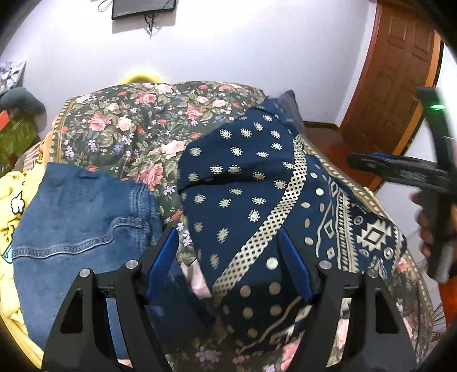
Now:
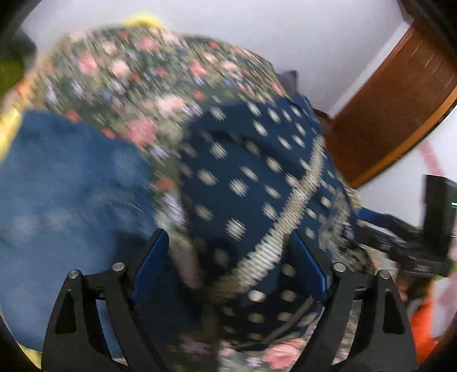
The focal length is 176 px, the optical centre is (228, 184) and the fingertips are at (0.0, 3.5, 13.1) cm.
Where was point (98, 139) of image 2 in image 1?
[113, 181]
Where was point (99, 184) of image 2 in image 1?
[117, 214]
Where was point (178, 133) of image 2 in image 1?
[176, 168]
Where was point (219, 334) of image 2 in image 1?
[227, 340]
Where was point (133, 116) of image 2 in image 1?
[143, 162]
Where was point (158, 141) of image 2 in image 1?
[164, 179]
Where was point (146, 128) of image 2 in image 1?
[154, 171]
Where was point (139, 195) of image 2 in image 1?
[150, 220]
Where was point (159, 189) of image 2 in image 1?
[171, 220]
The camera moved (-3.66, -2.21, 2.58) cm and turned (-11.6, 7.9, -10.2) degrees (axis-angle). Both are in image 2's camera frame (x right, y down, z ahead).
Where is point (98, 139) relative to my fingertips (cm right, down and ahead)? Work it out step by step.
Same point in image 1: (113, 181)
Lens distortion: too large to triangulate
Depth by eye ≈ 13.0 cm
Right of the camera ≈ -12.4 cm
Down from the camera ≈ -4.2 cm
Offset = (right, down, depth) - fingertips = (-12.4, -4.2, 13.0) - (0.0, 3.5, 13.1) = (-12.4, -7.7, -0.1) cm
Between the fingers? no
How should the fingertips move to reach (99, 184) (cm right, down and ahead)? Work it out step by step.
Same point in image 1: (117, 214)
Lens distortion: large, but it has little effect on this depth
Corrected for the turn = (117, 214) rotated by (11.6, -7.9, 10.2) degrees = (79, 155)
Disparity in y = 155 - 184 = -29 px
Pixels from centre = 155 - 184 = -29 px
Depth = (focal length * move down - pixels from centre * move ahead) / disparity = (176 * (-2.21) - (-29) * 2.58) / (-29) = (-388.96 - (-74.82)) / (-29) = -314.14 / (-29) = 10.8 cm
Right of the camera ≈ -10.0 cm
Down from the camera ≈ 0.0 cm
Offset = (right, down, depth) - fingertips = (-10.0, 0.0, 10.8) - (0.0, 3.5, 13.1) = (-10.0, -3.5, -2.3) cm
Between the fingers? no
